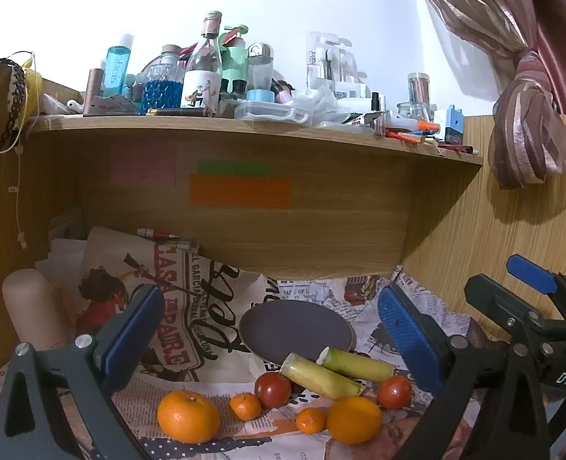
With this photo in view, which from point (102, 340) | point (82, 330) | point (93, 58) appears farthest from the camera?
point (93, 58)

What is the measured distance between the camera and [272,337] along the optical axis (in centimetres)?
41.5

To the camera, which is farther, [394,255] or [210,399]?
[394,255]

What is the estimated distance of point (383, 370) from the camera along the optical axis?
30.3 centimetres

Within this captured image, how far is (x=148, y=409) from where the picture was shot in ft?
0.710

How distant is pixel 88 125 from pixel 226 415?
1.269ft

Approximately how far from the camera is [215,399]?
0.885ft

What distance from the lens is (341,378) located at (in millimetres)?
285

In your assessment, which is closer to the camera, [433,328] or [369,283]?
[433,328]

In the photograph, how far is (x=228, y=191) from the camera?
1.628 ft

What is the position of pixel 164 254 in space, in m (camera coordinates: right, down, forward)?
(-0.190, 0.042, 0.382)

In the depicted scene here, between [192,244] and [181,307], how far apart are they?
0.447 feet

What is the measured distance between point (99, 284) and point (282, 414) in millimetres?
335

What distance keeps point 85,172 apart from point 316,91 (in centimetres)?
47.4

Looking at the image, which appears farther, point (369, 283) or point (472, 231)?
point (369, 283)

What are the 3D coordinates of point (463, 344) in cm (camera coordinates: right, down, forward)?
(6.2, 4.0, 6.6)

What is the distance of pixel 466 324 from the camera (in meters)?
0.378

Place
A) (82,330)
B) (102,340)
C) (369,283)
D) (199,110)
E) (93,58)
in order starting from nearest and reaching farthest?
(102,340)
(199,110)
(82,330)
(93,58)
(369,283)

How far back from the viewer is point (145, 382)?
0.260m

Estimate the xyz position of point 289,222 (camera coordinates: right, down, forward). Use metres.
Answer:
(0.014, -0.017, 0.542)

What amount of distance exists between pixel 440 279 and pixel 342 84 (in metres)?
0.454

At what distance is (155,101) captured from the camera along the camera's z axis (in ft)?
0.900

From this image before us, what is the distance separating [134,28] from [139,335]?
1.984 ft
